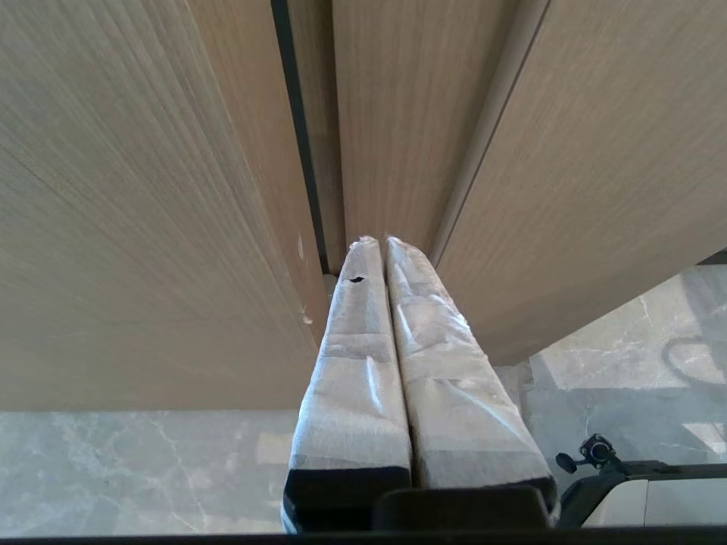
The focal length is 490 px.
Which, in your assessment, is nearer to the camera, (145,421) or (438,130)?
(438,130)

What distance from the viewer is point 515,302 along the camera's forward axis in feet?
1.365

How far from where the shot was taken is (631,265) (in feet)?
1.127

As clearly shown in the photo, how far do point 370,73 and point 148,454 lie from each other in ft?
2.120

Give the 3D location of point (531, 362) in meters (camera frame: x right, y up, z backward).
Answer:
(0.236, -0.127, -0.708)

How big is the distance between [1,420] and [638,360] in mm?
897

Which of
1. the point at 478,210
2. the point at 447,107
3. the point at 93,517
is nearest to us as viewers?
the point at 447,107

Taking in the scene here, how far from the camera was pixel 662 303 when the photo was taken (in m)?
0.744

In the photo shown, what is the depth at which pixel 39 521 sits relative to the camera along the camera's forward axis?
2.025 ft

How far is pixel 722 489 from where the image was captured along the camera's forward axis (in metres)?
0.444

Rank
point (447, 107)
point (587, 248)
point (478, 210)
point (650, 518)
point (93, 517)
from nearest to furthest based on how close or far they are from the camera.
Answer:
point (447, 107)
point (478, 210)
point (587, 248)
point (650, 518)
point (93, 517)

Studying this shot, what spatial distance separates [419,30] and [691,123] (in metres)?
0.112

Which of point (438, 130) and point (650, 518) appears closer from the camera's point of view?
point (438, 130)

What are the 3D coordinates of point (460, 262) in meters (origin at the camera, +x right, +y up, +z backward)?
(0.061, 0.006, -0.315)

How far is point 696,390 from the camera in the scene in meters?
0.696

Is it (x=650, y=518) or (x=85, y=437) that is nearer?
(x=650, y=518)

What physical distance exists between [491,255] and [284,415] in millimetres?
458

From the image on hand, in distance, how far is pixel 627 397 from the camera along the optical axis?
0.693 metres

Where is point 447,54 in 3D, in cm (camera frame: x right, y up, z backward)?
(2.7, 7.0, -16.1)

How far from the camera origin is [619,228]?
278 millimetres

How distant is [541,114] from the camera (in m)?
0.179

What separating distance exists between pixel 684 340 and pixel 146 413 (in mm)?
764

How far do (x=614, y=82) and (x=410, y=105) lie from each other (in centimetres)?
6.7
